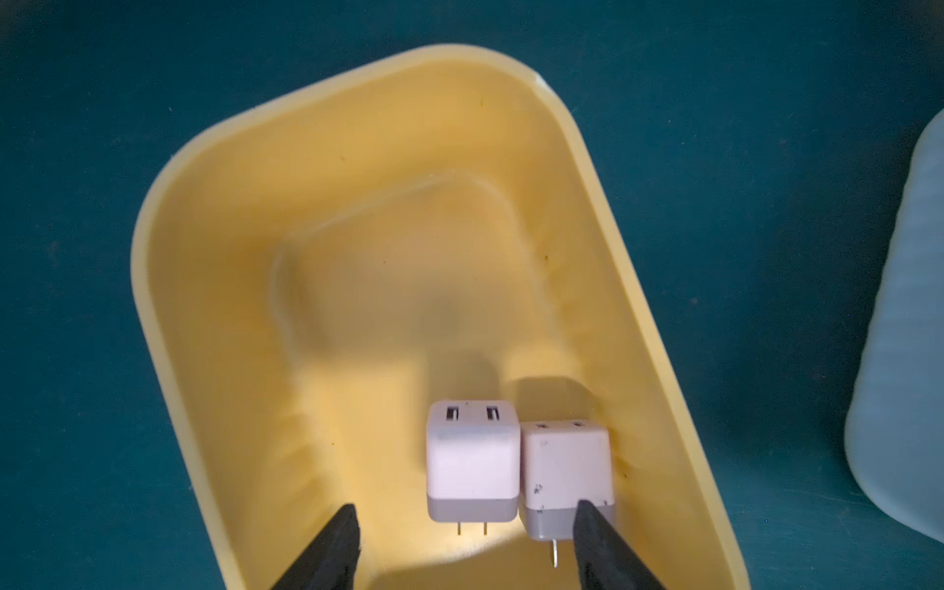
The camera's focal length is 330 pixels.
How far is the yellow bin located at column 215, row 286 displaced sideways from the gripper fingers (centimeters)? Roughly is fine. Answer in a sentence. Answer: The side-to-side move that centers the gripper on the yellow bin located at column 215, row 286 is 10cm to the left.
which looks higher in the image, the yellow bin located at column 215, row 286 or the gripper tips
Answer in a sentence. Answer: In the image, the yellow bin located at column 215, row 286 appears higher than the gripper tips.
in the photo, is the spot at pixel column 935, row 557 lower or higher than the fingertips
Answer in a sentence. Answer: The spot at pixel column 935, row 557 is lower in the photo.
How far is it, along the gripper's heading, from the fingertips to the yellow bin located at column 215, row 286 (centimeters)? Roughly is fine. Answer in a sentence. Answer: The along-axis distance from the fingertips to the yellow bin located at column 215, row 286 works out to 6cm.
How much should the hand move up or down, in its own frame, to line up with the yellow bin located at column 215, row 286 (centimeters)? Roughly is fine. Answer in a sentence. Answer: In the wrist camera image, the vertical offset of the yellow bin located at column 215, row 286 from the gripper's pointing line is 4cm up.
